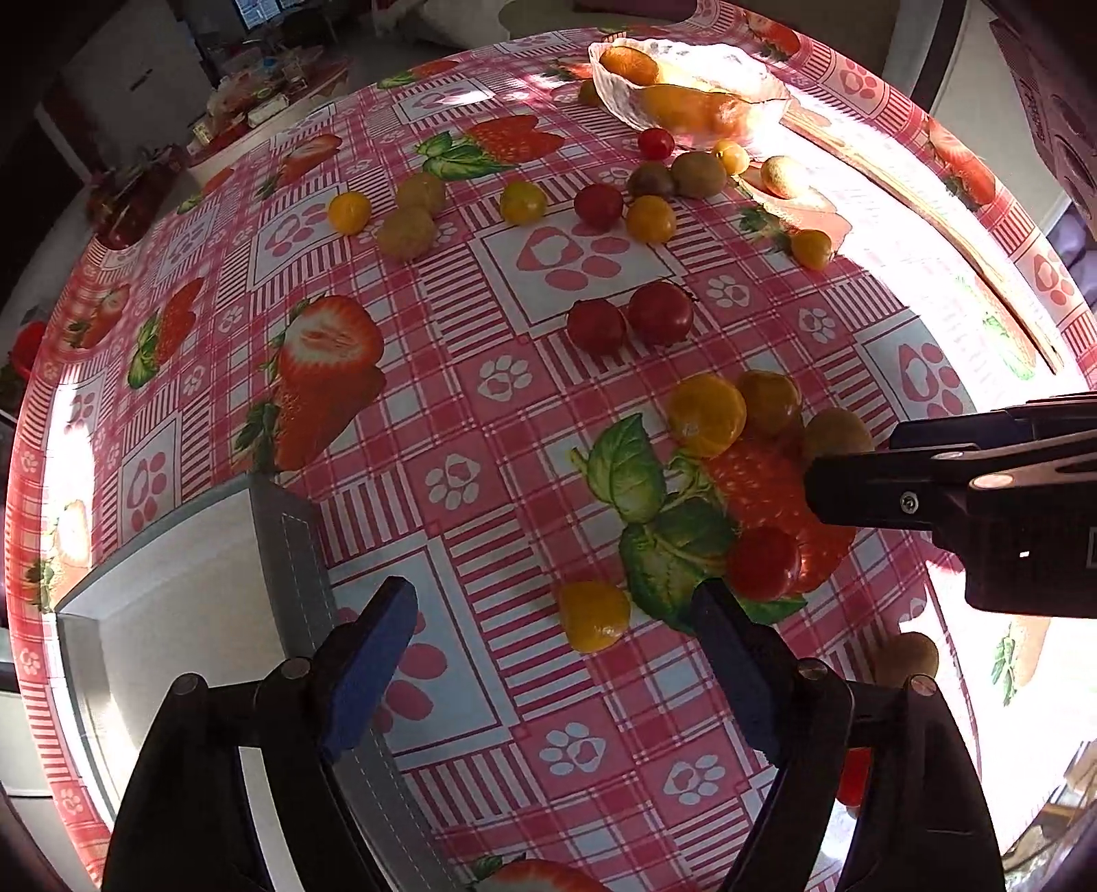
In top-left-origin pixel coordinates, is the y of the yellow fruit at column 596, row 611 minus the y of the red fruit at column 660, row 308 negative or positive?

positive

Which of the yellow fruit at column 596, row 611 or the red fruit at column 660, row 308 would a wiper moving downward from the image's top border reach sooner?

the red fruit

